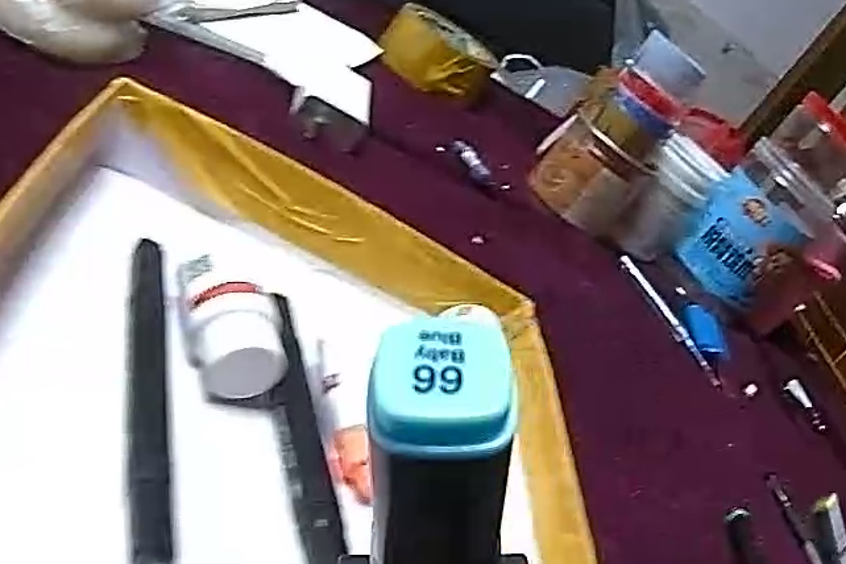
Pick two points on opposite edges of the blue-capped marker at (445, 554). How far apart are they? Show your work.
Real size ≈ 1.5 cm
Opposite edges: (373, 554), (500, 554)
Apparent size = 500 - 373 = 127 px
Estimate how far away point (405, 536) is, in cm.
9.0
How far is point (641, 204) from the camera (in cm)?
68.5
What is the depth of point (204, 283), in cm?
28.2
